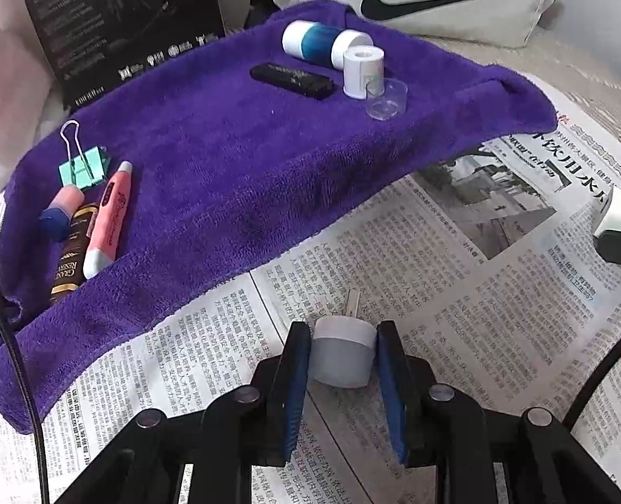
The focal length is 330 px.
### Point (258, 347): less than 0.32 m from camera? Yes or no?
yes

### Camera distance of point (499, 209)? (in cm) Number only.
15.0

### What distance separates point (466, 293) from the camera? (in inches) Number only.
5.0

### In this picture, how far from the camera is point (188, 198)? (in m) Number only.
0.175

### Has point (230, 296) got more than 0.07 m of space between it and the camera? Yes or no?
yes

